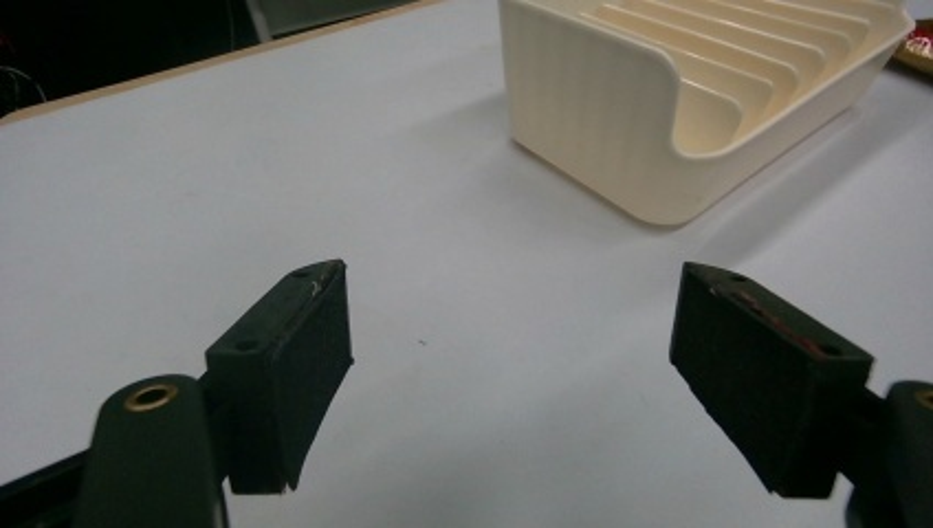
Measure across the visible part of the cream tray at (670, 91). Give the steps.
Actual size ≈ 20.6 cm
Edge pixels: (511, 112), (841, 112)
Size in the image = 841 - 511 = 330 px
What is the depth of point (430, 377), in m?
0.19
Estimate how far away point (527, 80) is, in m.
0.26
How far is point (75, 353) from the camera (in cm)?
20.9
